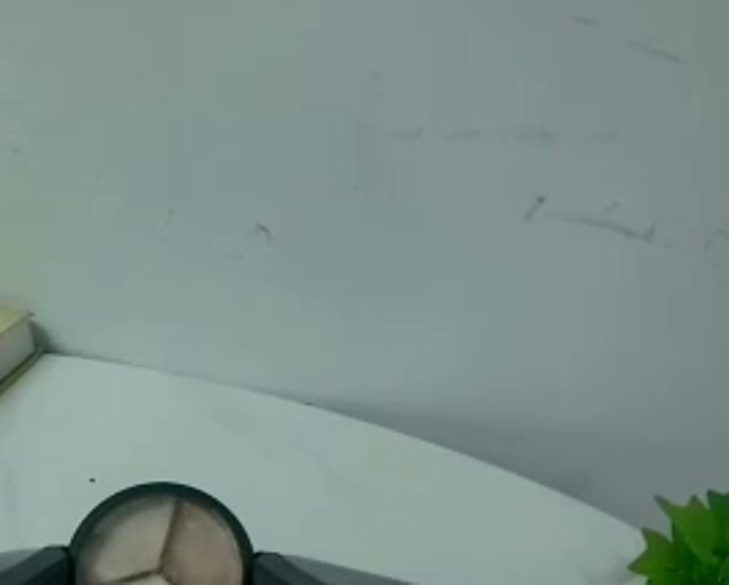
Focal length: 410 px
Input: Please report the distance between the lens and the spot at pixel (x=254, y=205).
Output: Approximately 25.0 cm.
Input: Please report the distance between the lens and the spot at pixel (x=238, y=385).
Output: Approximately 30.3 cm.
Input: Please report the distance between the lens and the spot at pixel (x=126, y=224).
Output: Approximately 24.8 cm.
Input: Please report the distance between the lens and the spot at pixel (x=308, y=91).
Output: Approximately 22.7 cm.
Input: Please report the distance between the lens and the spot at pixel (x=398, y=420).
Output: Approximately 31.8 cm.
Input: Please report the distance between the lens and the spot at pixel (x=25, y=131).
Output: Approximately 21.3 cm.
